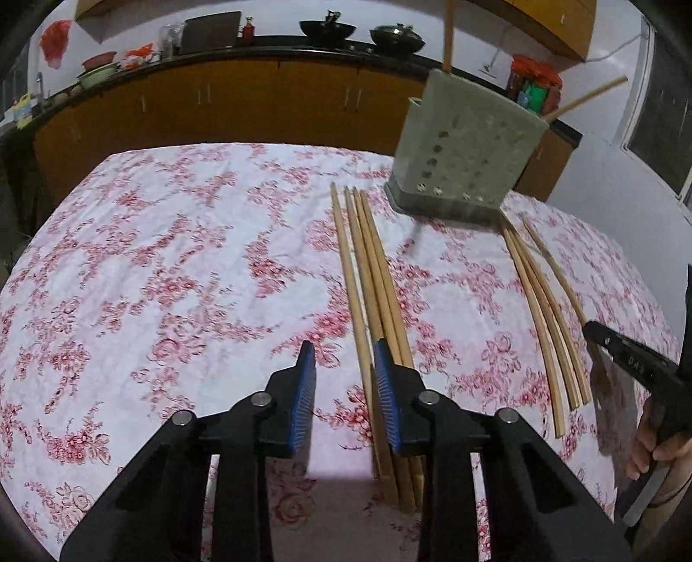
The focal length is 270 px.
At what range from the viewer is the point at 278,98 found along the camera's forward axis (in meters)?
1.078

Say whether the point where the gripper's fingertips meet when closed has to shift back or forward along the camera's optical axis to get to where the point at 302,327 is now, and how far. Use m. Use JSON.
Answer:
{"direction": "forward", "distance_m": 0.027}

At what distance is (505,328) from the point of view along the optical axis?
0.183 m

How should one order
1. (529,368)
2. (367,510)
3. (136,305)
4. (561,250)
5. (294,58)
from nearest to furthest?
(367,510) < (136,305) < (529,368) < (561,250) < (294,58)

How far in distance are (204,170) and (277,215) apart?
13.1 centimetres

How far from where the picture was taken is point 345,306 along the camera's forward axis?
0.569 ft

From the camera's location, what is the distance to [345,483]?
0.103 metres

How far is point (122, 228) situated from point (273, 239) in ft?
0.511

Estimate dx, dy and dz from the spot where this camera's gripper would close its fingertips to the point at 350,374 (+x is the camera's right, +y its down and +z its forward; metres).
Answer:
(0.003, 0.017, 0.013)

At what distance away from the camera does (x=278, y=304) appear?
0.165 m

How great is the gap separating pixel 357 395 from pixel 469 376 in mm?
75

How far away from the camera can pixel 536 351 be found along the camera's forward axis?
0.172m

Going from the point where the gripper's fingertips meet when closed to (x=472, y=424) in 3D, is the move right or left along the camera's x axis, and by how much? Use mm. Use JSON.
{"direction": "right", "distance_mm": 41}

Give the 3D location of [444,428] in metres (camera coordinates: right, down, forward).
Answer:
(0.028, 0.042, 0.064)

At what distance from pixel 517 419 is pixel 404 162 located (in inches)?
9.25

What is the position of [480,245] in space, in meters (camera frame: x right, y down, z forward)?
(0.141, -0.037, 0.252)

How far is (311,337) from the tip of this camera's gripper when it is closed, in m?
0.031

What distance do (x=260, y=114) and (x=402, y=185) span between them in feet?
4.177

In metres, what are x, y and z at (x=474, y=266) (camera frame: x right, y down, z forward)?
(0.120, -0.014, 0.227)

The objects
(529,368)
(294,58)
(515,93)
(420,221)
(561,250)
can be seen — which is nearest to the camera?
(529,368)

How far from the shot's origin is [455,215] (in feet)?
0.883

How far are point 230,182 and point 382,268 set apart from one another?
0.183m

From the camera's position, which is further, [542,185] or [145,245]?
[542,185]

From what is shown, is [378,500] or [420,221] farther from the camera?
[420,221]

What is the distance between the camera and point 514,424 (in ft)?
0.198

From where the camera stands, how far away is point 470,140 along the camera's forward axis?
0.646 ft

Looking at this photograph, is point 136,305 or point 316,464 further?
point 136,305
